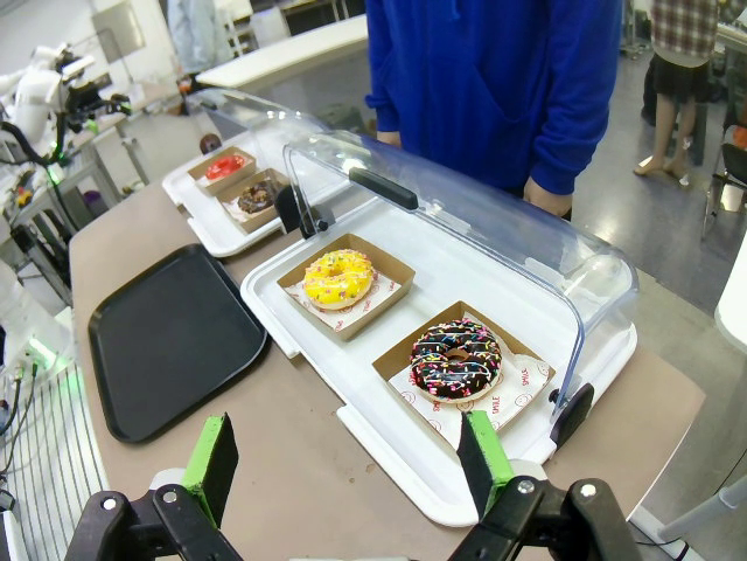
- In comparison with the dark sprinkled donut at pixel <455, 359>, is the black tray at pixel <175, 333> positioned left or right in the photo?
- Left
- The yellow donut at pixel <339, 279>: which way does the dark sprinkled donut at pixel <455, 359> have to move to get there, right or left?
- Left
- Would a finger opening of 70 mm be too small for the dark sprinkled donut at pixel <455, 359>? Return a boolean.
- True
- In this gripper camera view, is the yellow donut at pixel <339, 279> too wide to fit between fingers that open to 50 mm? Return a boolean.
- True
